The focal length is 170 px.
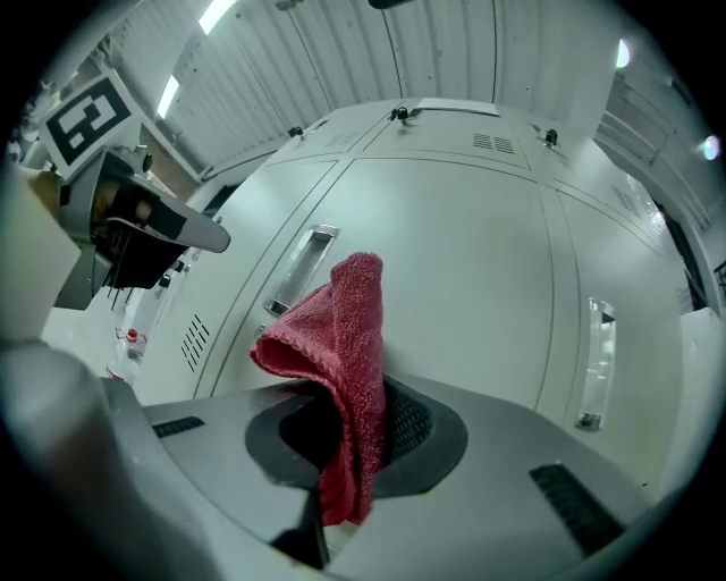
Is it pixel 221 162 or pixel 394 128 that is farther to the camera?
pixel 221 162

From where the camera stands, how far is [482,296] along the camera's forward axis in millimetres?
111

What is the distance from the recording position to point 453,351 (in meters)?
0.103

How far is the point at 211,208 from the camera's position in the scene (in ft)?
8.178

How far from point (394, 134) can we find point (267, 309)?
351 millimetres

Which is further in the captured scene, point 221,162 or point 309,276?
point 221,162

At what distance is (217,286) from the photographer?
19.6 centimetres

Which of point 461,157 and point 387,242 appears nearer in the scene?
point 387,242

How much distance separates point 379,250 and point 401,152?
0.605ft

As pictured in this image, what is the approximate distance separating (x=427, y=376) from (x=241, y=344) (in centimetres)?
17.2

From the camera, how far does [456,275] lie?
0.123 metres

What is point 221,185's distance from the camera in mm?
2693

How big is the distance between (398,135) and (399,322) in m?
0.324

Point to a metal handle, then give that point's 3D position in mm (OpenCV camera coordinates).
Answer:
(301, 270), at (-61, -16, 164)

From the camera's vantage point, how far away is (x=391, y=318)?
0.404 ft

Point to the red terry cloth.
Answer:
[345, 363]

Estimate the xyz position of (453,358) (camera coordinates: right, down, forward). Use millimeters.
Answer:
(60, 48, 101)

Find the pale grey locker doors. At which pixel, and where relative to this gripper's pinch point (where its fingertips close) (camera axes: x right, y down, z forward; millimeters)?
[466,260], offset (91, -74, 19)

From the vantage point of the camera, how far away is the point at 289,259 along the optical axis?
17.5 cm

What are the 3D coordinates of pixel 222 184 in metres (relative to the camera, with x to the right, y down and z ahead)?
(-2.974, -2.168, 2.710)
